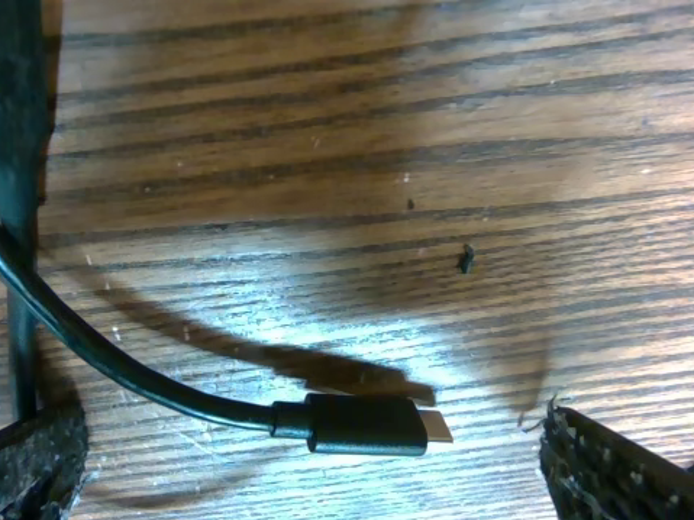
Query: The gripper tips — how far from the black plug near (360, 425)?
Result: 0.011 m.
